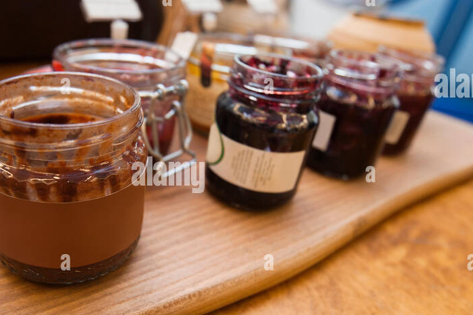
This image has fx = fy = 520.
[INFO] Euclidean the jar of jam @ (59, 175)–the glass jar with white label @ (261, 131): 4.7 in
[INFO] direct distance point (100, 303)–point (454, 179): 12.7 in
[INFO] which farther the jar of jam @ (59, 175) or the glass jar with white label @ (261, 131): The glass jar with white label
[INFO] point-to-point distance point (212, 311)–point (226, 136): 4.0 in
